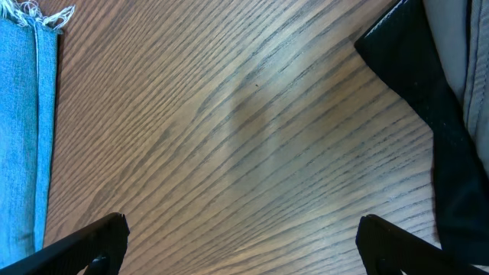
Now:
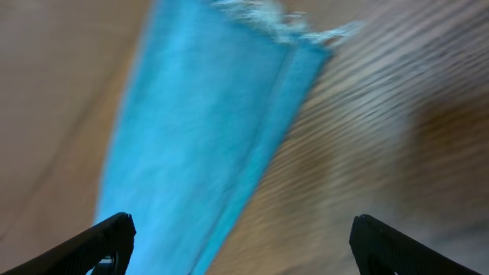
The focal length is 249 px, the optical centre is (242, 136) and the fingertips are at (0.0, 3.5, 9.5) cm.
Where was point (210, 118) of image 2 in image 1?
out of view
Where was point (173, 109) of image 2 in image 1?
out of view
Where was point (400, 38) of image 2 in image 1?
[97, 18]
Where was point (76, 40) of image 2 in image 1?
out of view
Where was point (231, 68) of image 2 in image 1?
out of view
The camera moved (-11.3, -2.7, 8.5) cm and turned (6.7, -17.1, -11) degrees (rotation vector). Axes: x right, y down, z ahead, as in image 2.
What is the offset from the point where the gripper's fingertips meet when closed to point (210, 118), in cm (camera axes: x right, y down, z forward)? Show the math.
Match in image 1: out of view, so can't triangulate
Depth ≈ 20.0 cm
Right of the camera = (x - centre x) · depth / focal length = (210 - 242) · 20.0 / 249 = -2.6 cm
Down from the camera = (y - centre y) · depth / focal length = (118 - 136) · 20.0 / 249 = -1.4 cm
From the fingertips = (right, down, depth) - fingertips = (-2.6, -1.4, 20.0) - (0.0, 3.5, 9.5) = (-2.6, -4.9, 10.5) cm
If I closed now, would that point be between the fingertips? no
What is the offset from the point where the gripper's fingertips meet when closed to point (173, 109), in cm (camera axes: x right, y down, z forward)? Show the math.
Match in image 1: out of view, so can't triangulate
Depth ≈ 22.4 cm
Right of the camera = (x - centre x) · depth / focal length = (173 - 242) · 22.4 / 249 = -6.2 cm
Down from the camera = (y - centre y) · depth / focal length = (109 - 136) · 22.4 / 249 = -2.4 cm
From the fingertips = (right, down, depth) - fingertips = (-6.2, -2.4, 22.4) - (0.0, 3.5, 9.5) = (-6.2, -5.9, 12.9) cm
If I closed now, would that point be between the fingertips? no
